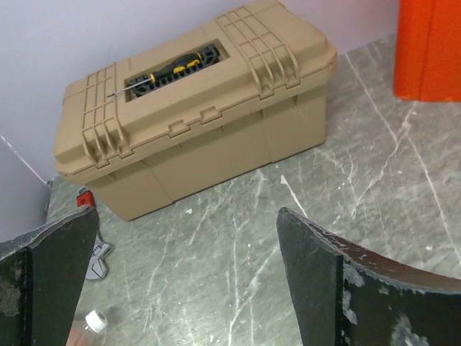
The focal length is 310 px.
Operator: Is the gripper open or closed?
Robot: The gripper is open.
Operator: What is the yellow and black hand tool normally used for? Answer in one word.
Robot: Screwdriving
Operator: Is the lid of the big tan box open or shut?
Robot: It is shut.
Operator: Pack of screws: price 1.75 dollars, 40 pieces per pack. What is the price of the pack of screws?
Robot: The pack of screws costs 1.75 dollars.
Operator: Looking down the gripper's axis, how far ahead of the tips is the toolbox @ <204, 137>? [m] A rough figure will do. Number only.
Robot: 0.27
